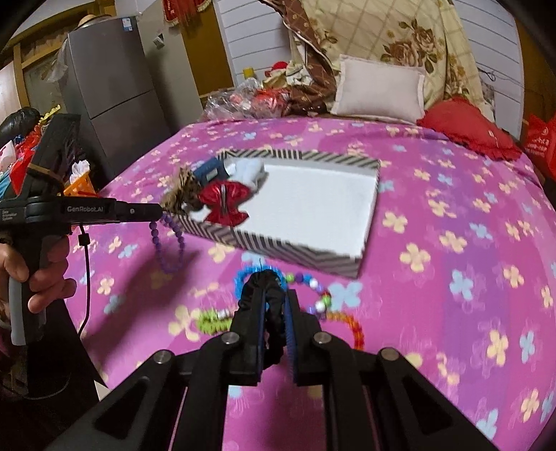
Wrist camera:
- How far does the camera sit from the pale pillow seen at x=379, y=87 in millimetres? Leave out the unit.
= 726
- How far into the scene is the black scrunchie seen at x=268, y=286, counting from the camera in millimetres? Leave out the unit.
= 121
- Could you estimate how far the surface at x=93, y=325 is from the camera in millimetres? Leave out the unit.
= 207
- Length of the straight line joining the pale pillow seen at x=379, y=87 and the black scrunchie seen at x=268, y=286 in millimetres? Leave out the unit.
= 977
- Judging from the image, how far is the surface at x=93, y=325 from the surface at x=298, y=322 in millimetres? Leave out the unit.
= 318
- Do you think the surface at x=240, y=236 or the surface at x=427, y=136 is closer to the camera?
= surface at x=240, y=236
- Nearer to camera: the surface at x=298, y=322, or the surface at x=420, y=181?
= surface at x=298, y=322
